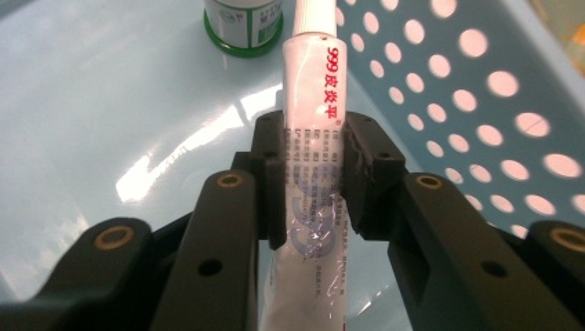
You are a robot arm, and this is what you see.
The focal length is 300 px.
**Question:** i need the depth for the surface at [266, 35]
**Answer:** 13.8 cm

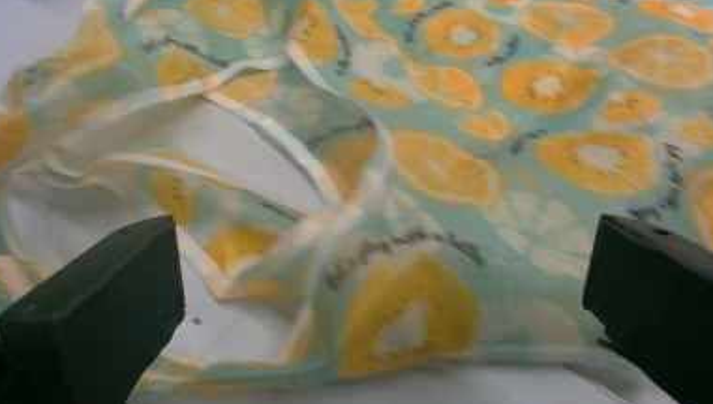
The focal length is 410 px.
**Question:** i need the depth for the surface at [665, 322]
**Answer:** 7.2 cm

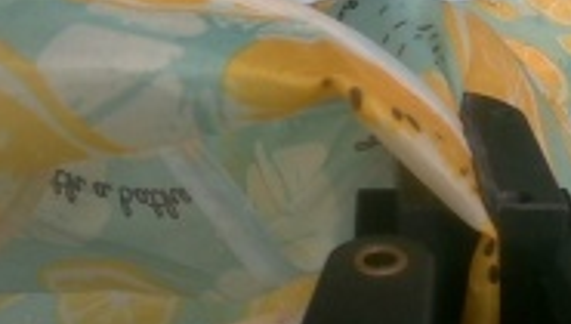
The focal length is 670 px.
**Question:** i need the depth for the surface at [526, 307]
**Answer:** 7.8 cm

